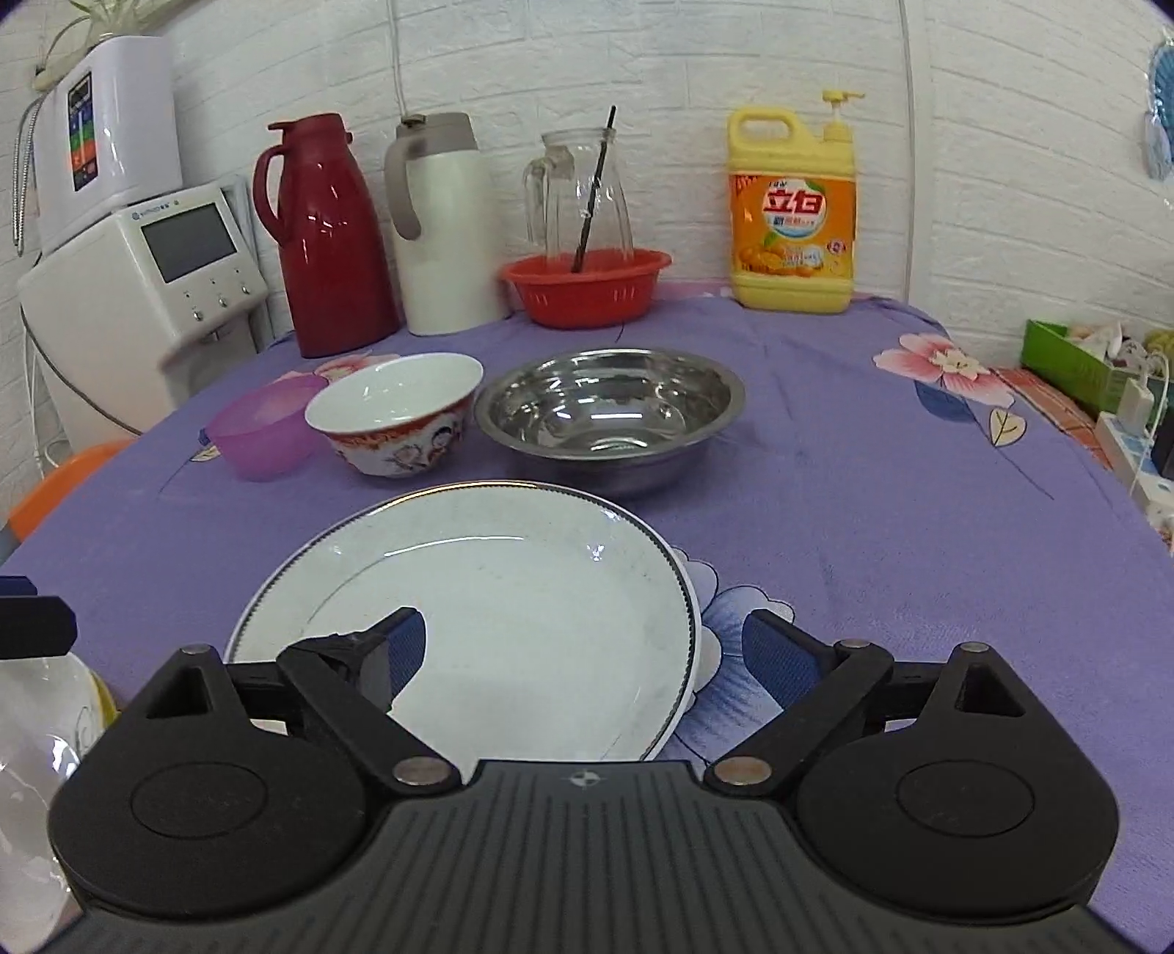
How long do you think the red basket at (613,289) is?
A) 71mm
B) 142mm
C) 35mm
B)

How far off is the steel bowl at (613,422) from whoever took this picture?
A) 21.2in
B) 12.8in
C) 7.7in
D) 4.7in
B)

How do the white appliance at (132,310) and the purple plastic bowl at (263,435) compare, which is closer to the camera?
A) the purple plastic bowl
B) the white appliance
A)

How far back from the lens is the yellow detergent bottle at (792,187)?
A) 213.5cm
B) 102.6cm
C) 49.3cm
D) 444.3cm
C)

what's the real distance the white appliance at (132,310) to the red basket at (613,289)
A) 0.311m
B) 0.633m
B)

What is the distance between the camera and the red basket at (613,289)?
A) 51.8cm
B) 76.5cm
A)

